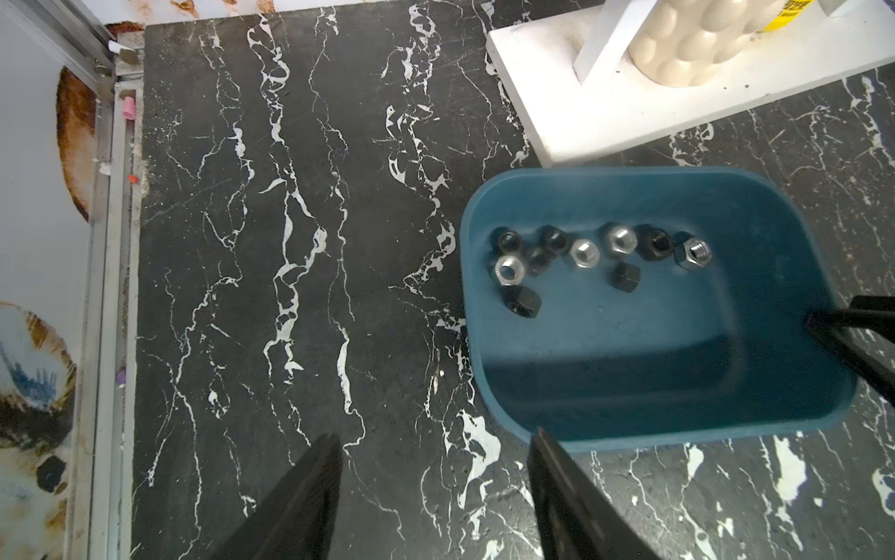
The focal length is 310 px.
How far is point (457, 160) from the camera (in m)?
0.291
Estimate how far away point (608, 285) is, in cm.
26.5
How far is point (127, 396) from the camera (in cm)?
23.3
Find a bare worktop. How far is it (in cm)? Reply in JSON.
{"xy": [291, 291], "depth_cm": 24.9}
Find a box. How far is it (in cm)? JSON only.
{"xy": [629, 350], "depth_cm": 25.1}
